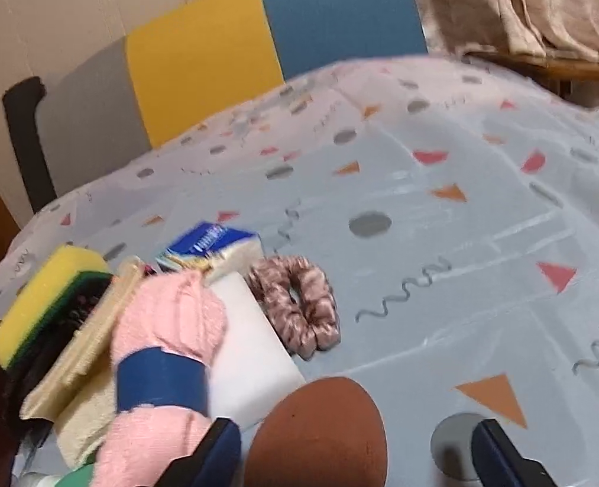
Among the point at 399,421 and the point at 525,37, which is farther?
the point at 525,37

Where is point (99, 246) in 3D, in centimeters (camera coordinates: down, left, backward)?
(-0.9, 25.3, -41.3)

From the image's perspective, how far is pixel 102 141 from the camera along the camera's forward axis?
906 millimetres

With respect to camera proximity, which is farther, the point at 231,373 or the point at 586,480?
the point at 231,373

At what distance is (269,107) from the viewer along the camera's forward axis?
0.706 m

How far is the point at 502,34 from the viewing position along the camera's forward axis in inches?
31.08

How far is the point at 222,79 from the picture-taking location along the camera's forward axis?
2.810 feet

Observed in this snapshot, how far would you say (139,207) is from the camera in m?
0.533

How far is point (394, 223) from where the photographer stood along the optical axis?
257 mm

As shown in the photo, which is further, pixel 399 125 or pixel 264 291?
pixel 399 125

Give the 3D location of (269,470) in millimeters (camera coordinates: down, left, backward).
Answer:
(68, 11, -97)

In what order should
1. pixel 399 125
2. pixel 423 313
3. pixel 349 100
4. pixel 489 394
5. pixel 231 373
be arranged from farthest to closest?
pixel 349 100
pixel 399 125
pixel 423 313
pixel 231 373
pixel 489 394

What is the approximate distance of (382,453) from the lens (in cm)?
10.2

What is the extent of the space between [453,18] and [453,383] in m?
1.171

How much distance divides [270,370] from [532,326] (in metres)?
0.131

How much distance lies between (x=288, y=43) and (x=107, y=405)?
895 mm

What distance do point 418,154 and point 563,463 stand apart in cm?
29.8

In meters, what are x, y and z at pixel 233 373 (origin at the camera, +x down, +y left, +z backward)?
(0.057, 0.031, -0.154)

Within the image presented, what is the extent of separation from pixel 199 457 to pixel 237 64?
928 mm

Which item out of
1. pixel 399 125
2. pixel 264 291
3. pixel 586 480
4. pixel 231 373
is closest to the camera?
pixel 586 480

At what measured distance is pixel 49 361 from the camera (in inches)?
7.59

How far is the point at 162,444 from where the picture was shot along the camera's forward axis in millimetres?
104

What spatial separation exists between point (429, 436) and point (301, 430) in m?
0.060
